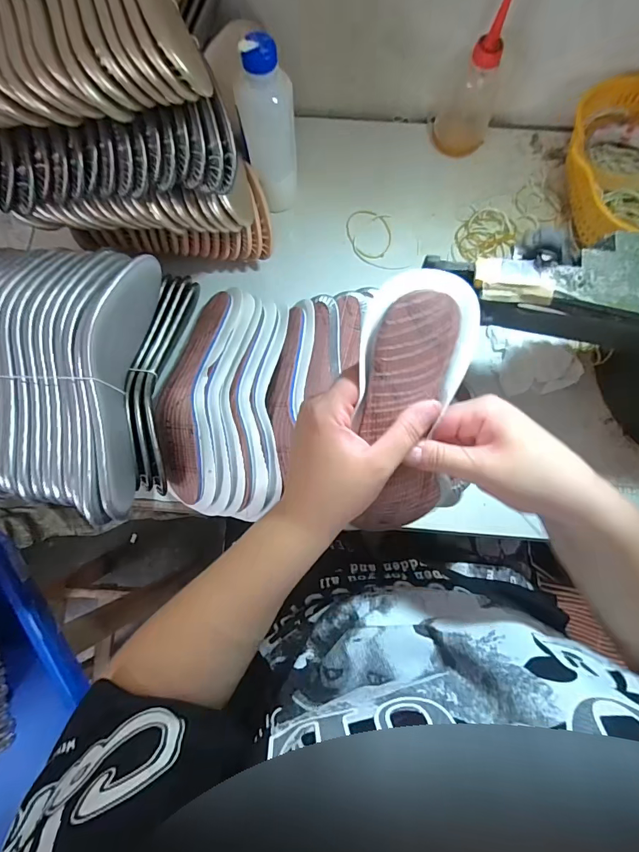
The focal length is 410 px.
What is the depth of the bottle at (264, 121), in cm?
43.2
